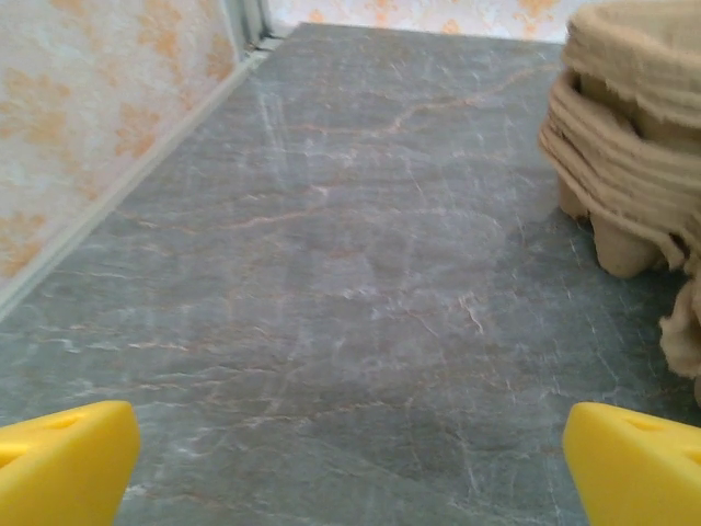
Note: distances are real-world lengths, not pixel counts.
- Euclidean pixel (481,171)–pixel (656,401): 15.3 cm
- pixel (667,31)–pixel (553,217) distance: 9.4 cm
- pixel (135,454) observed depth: 9.4 cm
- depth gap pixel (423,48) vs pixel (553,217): 14.4 cm
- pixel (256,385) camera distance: 18.5 cm
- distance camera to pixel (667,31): 18.7 cm
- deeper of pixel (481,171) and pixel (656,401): Pixel (481,171)
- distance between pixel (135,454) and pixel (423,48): 38.7 cm
